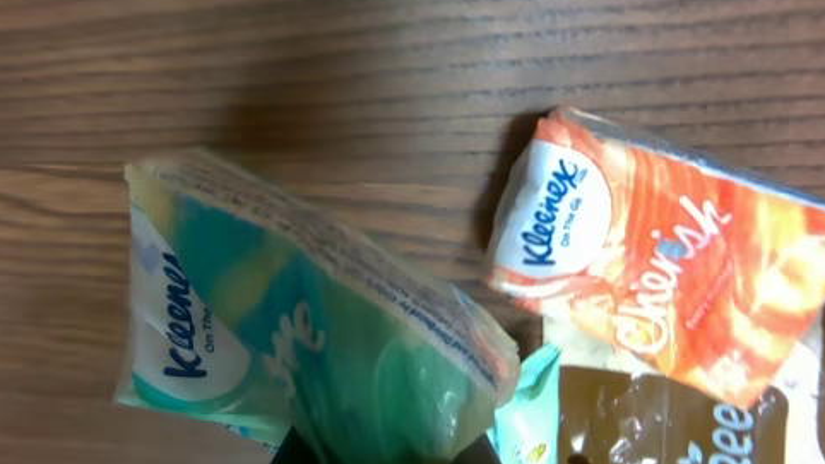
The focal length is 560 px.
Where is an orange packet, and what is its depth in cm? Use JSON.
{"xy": [687, 257], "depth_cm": 13.9}
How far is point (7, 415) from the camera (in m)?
0.20
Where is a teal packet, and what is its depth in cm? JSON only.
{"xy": [300, 333], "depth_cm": 9.0}
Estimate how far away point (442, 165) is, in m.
0.17
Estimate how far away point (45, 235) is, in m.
0.18
